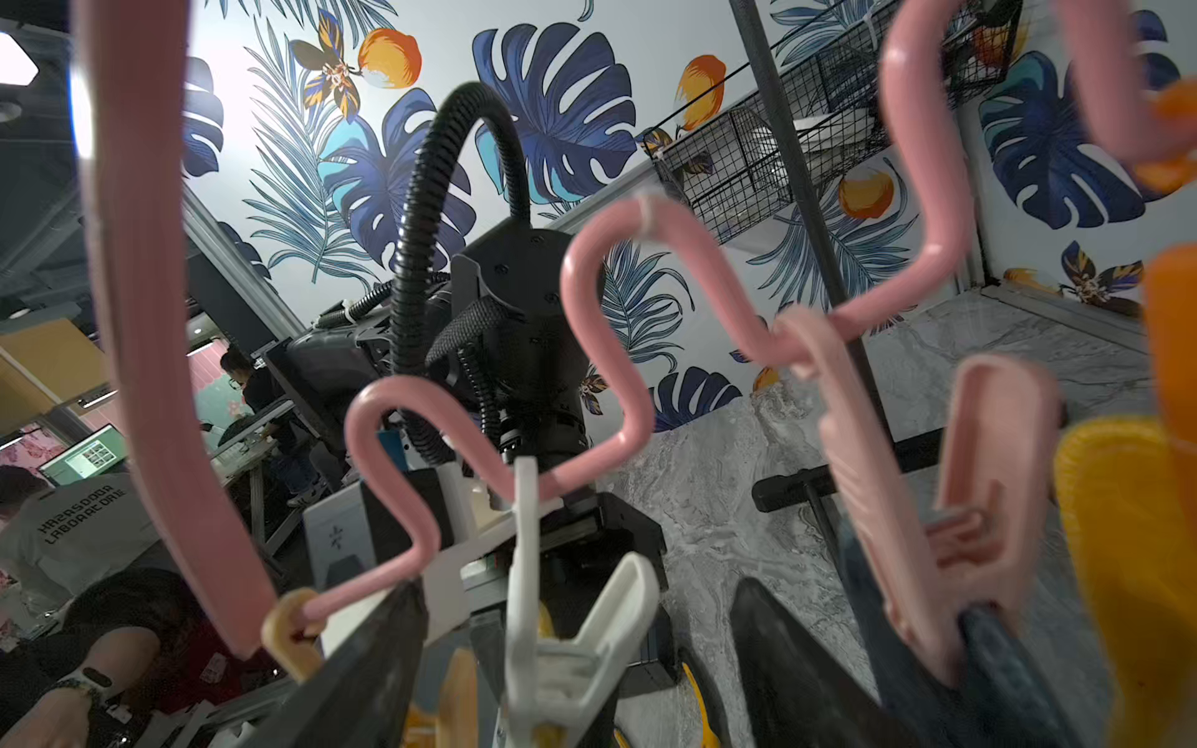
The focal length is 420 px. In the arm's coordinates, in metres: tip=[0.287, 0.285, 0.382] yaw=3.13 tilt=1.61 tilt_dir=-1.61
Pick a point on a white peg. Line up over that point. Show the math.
White peg: pixel (563, 647)
Spot straight below the gripper: (594, 620)
Offset right in the image ≈ -0.008 m
Offset up in the image ≈ -0.004 m
Image right, in the arm's axes = (cos(yaw), sin(yaw)) = (cos(3.13), sin(3.13)) = (-1.000, 0.012)
Image up, in the arm's axes = (-sin(yaw), cos(yaw)) = (-0.012, -1.000)
Move = offset right × image right + offset up × image up = -0.008 × (-1.000, 0.012) + (-0.004) × (-0.012, -1.000) = (0.008, 0.004) m
New position = tip + move = (0.287, 0.285) + (0.008, 0.004) = (0.295, 0.289) m
Length of the move = √(0.008² + 0.004²) = 0.009 m
Lined up already (within 0.02 m)? 0.009 < 0.02, so yes
